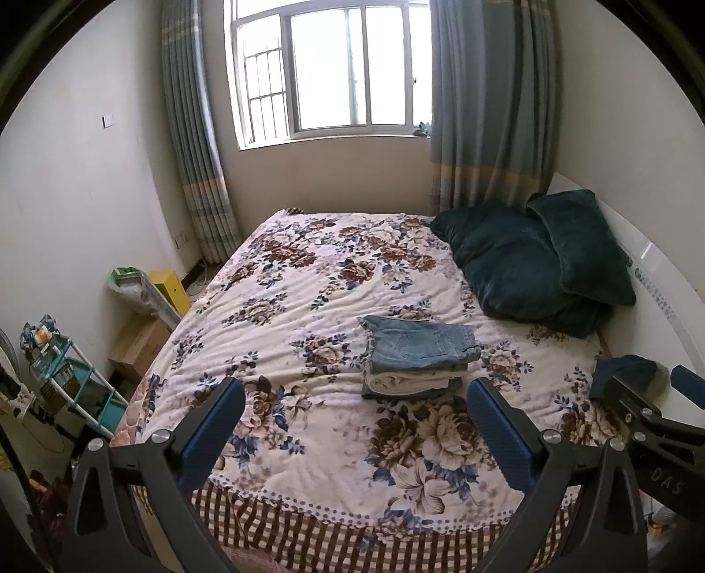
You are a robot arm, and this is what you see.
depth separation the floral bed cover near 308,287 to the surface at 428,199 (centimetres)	65.1
